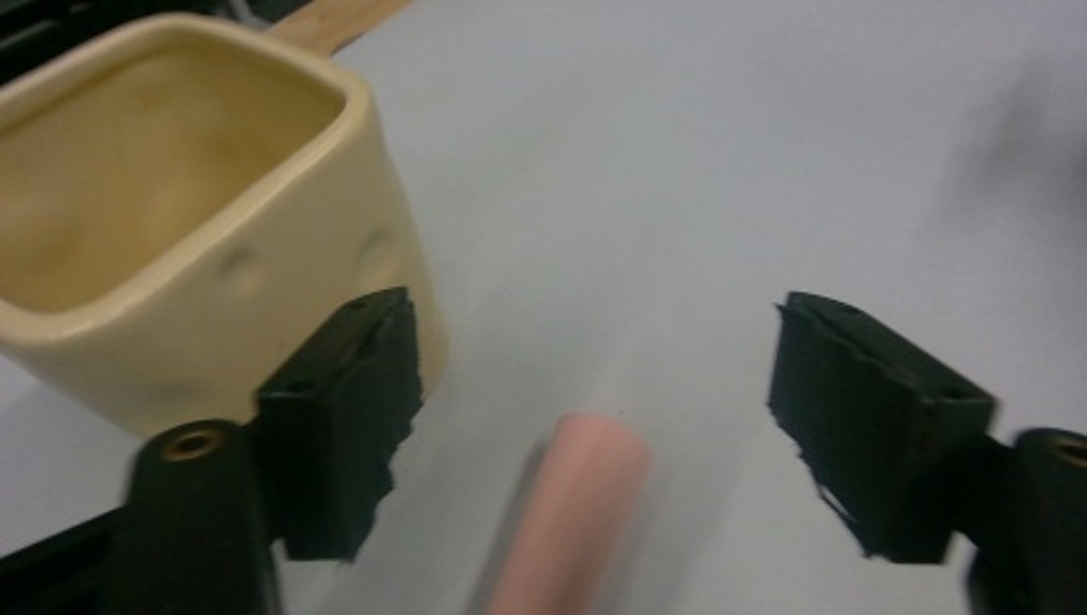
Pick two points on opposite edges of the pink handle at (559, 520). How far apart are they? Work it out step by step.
Real size ≈ 2.6 cm
Edge pixels: (528, 507), (613, 544)
Apparent size = √((613 − 528)² + (544 − 507)²) = 93 px
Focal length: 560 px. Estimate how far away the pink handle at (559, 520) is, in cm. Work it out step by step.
Depth = focal length × real size ÷ apparent size = 560 × 2.6 ÷ 93 = 15.7 cm
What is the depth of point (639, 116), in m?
0.286
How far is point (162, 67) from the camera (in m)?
0.144
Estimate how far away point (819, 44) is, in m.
0.315
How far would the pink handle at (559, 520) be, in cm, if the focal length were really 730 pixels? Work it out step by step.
Depth = focal length × real size ÷ apparent size = 730 × 2.6 ÷ 93 = 20.4 cm
